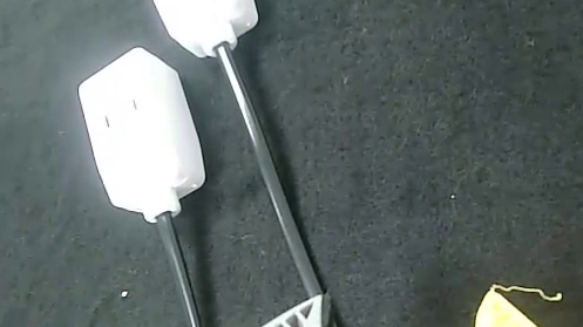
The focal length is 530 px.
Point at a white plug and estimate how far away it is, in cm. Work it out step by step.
Pixel: (137, 116)
Edge pixels: (118, 58), (166, 212)
Apparent size = √((166 - 118)² + (212 - 58)²) = 161 px
Real size ≈ 5.5 cm
Distance = focal length × real size / apparent size = 530 × 5.5 / 161 = 18.1 cm
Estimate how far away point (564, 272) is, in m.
0.140
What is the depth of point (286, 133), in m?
0.176
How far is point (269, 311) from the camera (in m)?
0.164
